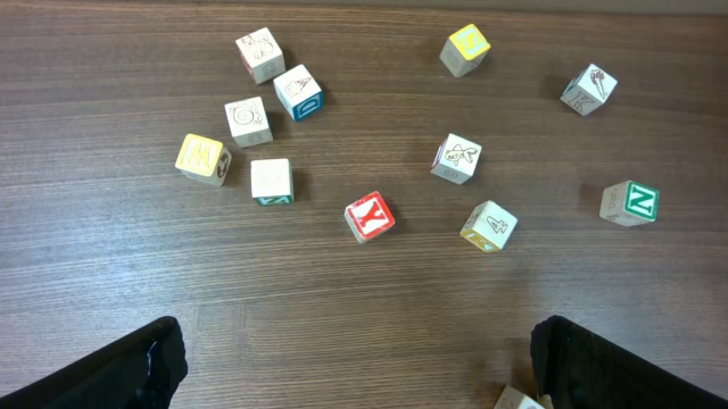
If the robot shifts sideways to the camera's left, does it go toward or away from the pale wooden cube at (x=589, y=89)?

Away from

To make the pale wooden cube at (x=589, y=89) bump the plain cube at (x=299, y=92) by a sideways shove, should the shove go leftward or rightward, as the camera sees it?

Leftward

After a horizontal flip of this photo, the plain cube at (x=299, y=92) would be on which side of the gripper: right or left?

Right

